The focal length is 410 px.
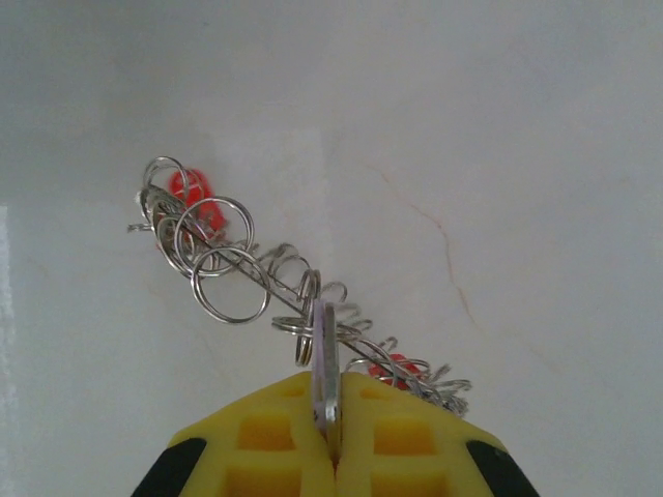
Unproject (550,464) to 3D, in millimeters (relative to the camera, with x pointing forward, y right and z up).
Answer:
(269, 148, -144)

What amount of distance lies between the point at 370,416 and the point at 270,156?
209 millimetres

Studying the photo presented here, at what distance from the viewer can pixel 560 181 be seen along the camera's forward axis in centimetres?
30.2

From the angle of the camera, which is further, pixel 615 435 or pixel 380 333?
pixel 615 435

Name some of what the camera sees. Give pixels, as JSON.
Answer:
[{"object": "keyring", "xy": [233, 271]}, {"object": "thin pale-headed key", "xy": [323, 347]}]

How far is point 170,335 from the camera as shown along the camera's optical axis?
0.753ft

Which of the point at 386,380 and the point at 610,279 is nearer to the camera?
the point at 386,380

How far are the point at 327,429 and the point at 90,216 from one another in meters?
0.22

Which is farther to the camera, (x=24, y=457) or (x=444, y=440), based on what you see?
(x=24, y=457)

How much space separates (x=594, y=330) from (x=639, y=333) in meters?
0.04

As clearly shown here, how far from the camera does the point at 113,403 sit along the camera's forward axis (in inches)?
8.61

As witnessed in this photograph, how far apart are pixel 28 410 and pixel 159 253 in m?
0.10

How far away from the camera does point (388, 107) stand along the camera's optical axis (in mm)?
279

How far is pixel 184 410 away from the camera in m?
0.23

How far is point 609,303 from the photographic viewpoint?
0.30m

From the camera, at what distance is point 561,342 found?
28.4 centimetres

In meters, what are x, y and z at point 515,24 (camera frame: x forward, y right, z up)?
(0.313, 0.144, 0.174)

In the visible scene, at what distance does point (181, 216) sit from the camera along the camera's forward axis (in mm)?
231
